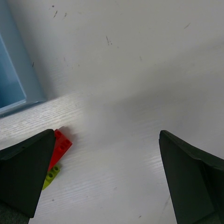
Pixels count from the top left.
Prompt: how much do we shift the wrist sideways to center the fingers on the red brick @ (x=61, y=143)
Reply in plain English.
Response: Approximately 0.063 m to the left.

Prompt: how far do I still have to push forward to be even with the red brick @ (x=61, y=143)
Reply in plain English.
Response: Roughly 0.041 m.

